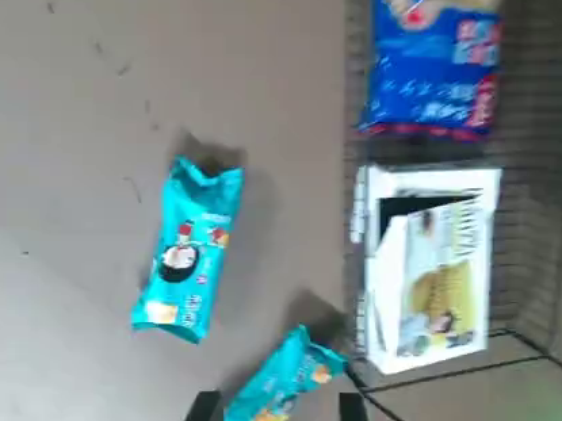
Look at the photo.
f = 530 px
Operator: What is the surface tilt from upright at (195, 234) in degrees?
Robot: roughly 89°
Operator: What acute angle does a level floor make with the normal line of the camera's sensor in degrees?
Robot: roughly 72°
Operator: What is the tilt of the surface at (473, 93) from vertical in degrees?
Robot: roughly 71°
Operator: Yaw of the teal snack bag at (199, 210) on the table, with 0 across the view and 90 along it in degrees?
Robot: roughly 75°
